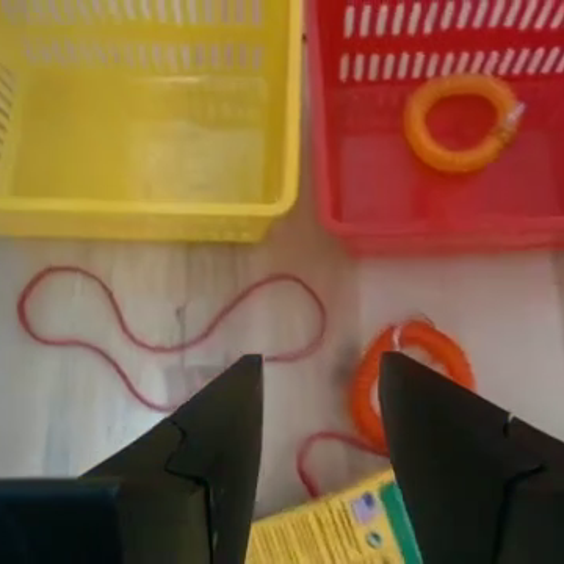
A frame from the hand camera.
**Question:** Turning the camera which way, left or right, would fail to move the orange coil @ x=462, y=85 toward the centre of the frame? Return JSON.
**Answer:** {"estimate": "left"}

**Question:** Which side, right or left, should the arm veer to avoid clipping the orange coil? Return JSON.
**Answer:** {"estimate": "left"}

